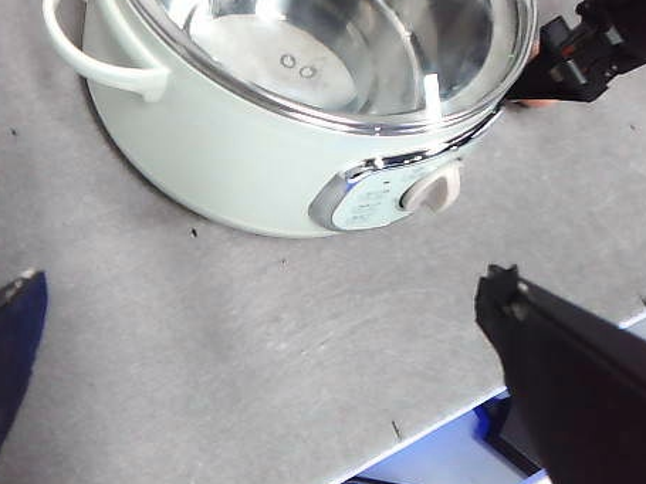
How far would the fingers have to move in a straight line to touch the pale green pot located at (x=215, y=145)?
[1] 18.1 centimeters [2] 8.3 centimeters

[1]

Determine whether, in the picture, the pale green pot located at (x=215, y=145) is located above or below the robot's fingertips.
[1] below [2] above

[2]

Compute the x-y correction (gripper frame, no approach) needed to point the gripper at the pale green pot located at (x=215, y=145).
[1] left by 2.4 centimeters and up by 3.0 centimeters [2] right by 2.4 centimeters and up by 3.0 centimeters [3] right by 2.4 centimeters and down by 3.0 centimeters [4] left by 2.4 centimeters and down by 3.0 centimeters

[4]

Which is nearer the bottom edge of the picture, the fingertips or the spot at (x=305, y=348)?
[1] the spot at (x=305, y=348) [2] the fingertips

[1]

